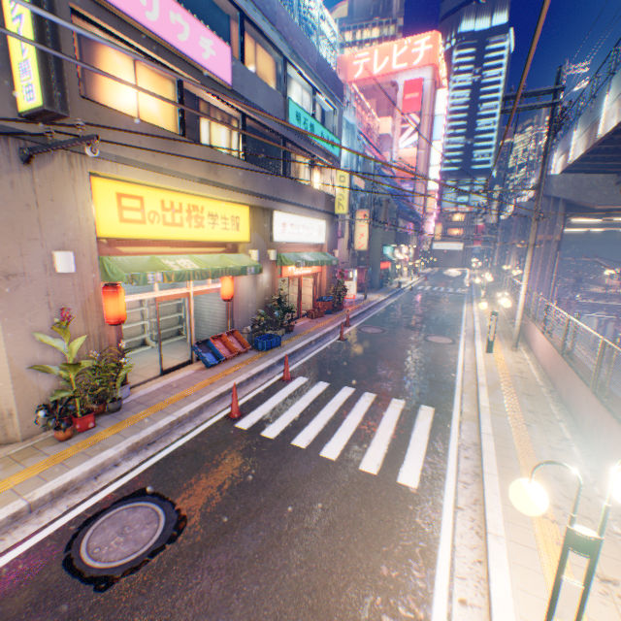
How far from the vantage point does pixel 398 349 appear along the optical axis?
12.9 m

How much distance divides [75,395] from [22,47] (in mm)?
6356

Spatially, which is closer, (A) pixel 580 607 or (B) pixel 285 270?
(A) pixel 580 607

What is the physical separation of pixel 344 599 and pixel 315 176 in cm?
1731

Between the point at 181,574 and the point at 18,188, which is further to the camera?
the point at 18,188

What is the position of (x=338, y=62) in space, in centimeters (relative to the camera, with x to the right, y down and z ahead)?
(433, -3885, 4866)

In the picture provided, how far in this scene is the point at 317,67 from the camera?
14.7m

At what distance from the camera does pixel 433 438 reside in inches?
273

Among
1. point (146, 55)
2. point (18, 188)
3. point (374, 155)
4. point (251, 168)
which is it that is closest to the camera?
point (18, 188)

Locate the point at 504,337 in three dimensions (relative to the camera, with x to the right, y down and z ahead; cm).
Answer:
(898, 124, 1440)

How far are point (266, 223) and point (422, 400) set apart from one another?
900 centimetres

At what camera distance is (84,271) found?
22.2ft

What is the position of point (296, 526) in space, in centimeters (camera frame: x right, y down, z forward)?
(-21, 325, 468)

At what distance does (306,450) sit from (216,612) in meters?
3.07

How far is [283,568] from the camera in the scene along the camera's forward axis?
4066mm

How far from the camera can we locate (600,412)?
6059 millimetres

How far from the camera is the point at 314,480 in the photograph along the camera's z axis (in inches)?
220

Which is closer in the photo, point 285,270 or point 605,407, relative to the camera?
point 605,407

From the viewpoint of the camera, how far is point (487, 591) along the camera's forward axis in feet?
12.5

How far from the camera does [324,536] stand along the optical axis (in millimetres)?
4531

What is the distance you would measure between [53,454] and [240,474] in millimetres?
3501

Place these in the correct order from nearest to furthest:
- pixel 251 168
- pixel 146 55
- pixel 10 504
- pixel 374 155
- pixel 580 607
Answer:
pixel 580 607, pixel 10 504, pixel 146 55, pixel 251 168, pixel 374 155

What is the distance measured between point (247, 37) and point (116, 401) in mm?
12855
